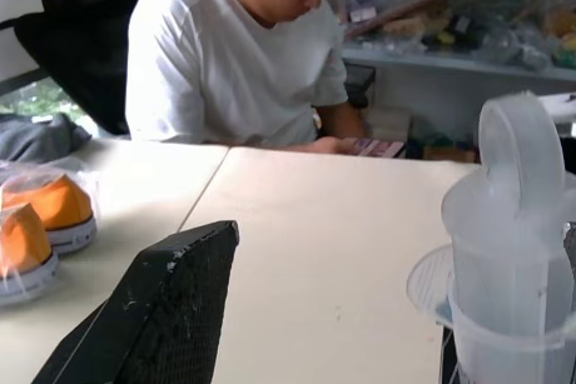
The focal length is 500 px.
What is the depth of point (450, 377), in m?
0.189
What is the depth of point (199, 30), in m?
0.861
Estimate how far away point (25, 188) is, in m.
0.451
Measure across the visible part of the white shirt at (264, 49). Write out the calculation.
Real size ≈ 42.5 cm
Opposite edges: (129, 43), (340, 53)
Size in pixels = √((340 - 129)² + (53 - 43)²) = 211 px
